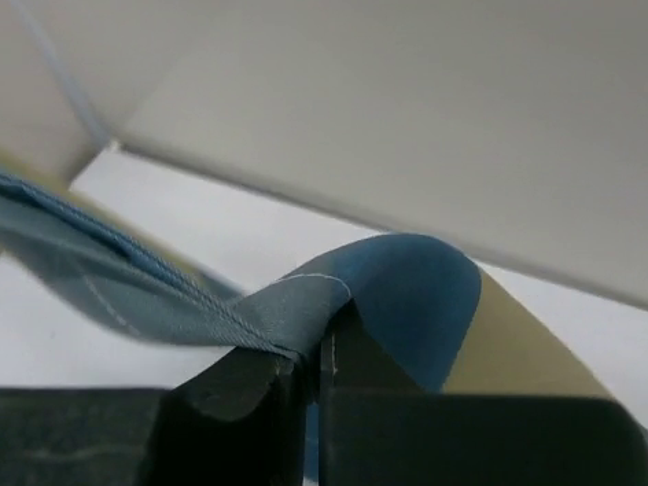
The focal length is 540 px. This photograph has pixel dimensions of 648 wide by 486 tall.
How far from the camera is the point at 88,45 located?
2.119 ft

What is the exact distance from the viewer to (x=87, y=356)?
62.7 centimetres

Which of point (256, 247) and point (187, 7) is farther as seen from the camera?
point (256, 247)

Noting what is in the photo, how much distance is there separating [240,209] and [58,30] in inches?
12.11

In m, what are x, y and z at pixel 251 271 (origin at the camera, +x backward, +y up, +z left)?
(-0.665, -0.034, 0.088)

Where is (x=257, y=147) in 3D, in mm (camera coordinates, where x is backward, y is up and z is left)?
(-660, 117, 81)

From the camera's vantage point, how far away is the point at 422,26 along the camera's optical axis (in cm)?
41.9

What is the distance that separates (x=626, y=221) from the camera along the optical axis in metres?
0.49

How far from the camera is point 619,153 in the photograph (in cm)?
43.3

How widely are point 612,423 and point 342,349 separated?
6.5cm

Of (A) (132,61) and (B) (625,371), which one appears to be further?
(A) (132,61)

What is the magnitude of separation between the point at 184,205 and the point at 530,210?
1.480 feet

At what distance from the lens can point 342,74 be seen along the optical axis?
19.65 inches

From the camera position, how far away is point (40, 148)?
0.76 meters

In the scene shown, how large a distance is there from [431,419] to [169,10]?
1.896ft

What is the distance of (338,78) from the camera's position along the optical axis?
507mm

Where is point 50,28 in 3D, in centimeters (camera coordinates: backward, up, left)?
(-64.9, 26.0, 33.2)

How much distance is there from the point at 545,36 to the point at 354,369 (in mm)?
374

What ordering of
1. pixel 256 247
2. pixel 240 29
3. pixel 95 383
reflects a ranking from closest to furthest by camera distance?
pixel 240 29 < pixel 95 383 < pixel 256 247

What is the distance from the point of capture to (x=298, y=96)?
55.2 centimetres

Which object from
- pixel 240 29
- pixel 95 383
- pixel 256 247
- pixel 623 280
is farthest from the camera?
pixel 256 247

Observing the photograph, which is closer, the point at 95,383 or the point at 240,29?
the point at 240,29

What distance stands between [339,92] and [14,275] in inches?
19.58
